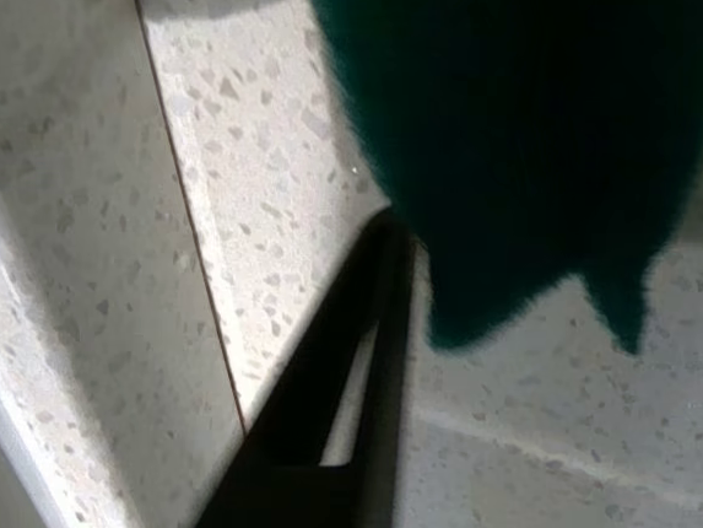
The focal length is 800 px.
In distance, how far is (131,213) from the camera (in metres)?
0.159

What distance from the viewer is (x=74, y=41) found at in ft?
0.447

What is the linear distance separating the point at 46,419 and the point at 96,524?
0.112 ft

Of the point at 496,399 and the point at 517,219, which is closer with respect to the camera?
the point at 517,219

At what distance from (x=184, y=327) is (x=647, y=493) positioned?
0.109m

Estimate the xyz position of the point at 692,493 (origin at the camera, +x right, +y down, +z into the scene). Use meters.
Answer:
(0.076, 0.052, 0.171)

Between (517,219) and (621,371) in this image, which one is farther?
(621,371)

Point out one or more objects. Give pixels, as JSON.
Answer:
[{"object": "green sponge", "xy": [531, 48]}]

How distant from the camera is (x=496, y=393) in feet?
0.573

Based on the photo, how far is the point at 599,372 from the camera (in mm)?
159

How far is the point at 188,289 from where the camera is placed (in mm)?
180

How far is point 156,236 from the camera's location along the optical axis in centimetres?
16.6

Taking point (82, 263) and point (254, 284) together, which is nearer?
point (82, 263)

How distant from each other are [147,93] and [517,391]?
9.4 cm

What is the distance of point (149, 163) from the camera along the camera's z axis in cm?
16.0

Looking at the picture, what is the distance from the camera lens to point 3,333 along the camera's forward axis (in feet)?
0.484

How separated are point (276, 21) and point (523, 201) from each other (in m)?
0.054

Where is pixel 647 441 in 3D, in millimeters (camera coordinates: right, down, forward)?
(64, 39, 166)
